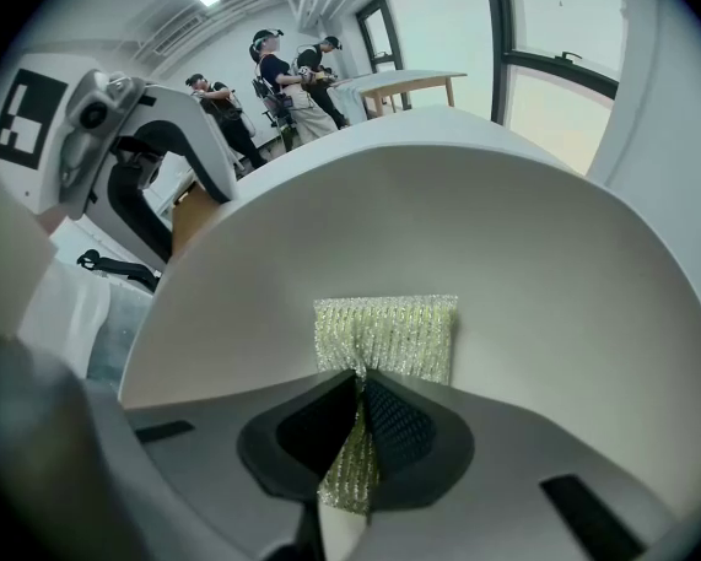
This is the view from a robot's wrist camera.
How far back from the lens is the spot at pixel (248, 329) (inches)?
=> Roughly 4.8 inches from the viewpoint.
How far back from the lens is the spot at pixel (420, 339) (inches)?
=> Roughly 4.4 inches from the viewpoint.
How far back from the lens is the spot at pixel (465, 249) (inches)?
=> Roughly 3.9 inches from the viewpoint.
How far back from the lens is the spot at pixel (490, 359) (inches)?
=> Roughly 3.7 inches from the viewpoint.
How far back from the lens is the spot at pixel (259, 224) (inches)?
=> Roughly 4.0 inches from the viewpoint.
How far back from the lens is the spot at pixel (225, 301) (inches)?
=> Roughly 4.4 inches from the viewpoint.
